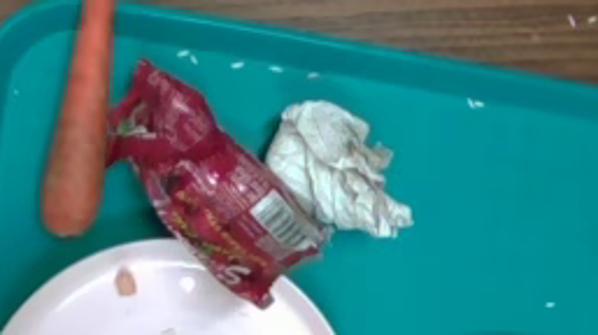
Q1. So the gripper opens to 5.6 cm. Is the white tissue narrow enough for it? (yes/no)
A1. Yes

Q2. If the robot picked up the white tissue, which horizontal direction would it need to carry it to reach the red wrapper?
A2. left

